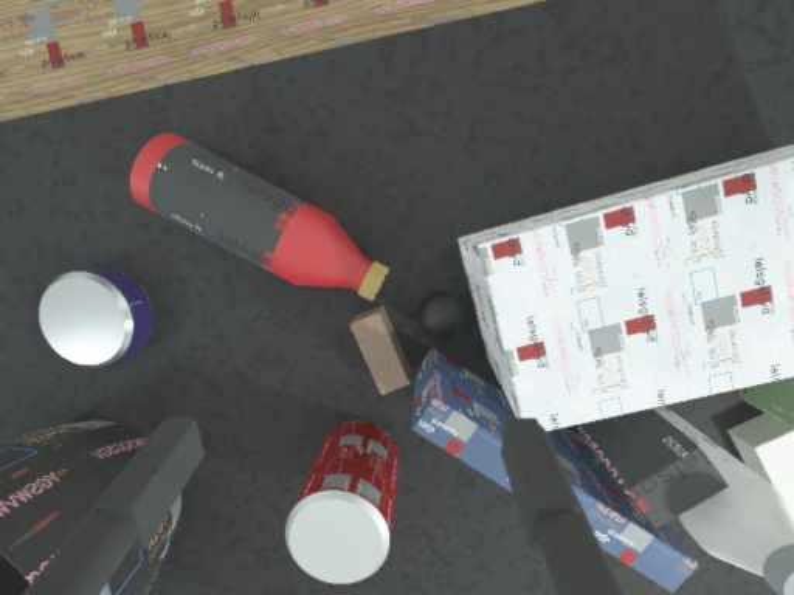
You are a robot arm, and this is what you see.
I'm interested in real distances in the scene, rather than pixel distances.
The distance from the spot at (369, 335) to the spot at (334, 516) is 13.3 cm.
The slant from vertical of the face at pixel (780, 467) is 90 degrees.
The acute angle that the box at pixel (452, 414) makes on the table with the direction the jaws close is 33 degrees.
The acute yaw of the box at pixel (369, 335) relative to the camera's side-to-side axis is 67 degrees.
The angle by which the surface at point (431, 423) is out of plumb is 90 degrees.
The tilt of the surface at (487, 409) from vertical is 0 degrees.
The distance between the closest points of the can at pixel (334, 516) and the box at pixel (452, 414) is 6.3 cm.
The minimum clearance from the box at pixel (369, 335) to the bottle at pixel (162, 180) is 1.0 cm.
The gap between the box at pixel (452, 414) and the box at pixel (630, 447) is 0.8 cm.
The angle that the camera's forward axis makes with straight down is 10 degrees.
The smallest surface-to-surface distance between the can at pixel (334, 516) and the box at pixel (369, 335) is 4.2 cm.
